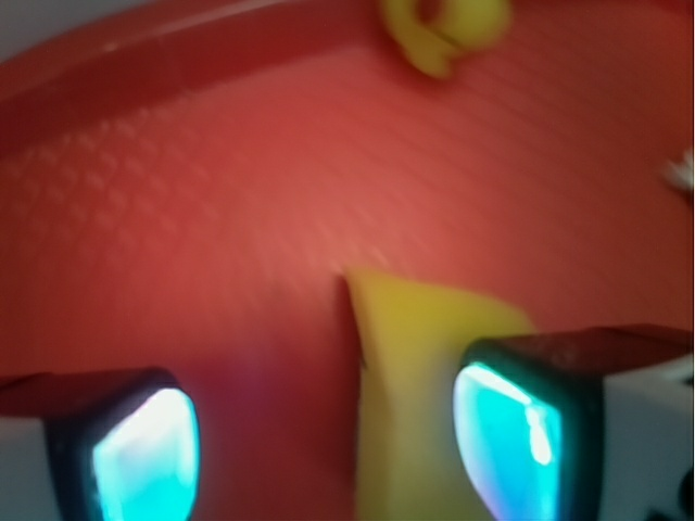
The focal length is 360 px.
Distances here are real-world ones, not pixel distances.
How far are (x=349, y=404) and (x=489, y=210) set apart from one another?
6.3 cm

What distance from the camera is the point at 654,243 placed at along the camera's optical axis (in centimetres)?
9.8

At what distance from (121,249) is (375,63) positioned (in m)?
0.085

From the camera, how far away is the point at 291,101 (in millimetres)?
96

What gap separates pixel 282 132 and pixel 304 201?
20 mm

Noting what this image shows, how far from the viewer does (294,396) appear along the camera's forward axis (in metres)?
0.089

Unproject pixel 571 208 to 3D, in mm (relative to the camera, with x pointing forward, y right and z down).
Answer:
(98, 68, -16)

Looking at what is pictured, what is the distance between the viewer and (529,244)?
0.096 m

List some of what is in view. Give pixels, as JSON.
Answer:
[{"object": "yellow sponge", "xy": [418, 370]}]

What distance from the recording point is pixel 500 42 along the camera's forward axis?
10.1cm

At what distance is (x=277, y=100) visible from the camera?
9.6 centimetres

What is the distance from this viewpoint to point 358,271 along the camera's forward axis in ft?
0.303

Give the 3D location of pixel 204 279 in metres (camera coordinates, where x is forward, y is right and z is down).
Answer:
(0.090, -0.032, 0.003)

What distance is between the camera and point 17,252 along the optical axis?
8.9cm
